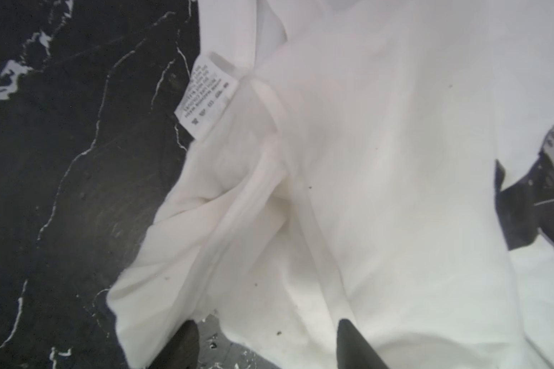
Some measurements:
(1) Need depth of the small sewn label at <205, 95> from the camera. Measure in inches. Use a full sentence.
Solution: In this image, the depth of the small sewn label at <205, 95> is roughly 4.5 inches.
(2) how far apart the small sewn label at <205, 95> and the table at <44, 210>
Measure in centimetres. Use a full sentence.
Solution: The real-world distance between the small sewn label at <205, 95> and the table at <44, 210> is approximately 10.2 centimetres.
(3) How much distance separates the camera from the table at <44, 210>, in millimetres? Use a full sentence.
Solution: From the lens, the table at <44, 210> is about 126 millimetres away.
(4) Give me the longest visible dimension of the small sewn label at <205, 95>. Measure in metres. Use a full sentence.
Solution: The longest side of the small sewn label at <205, 95> is approximately 0.031 metres.
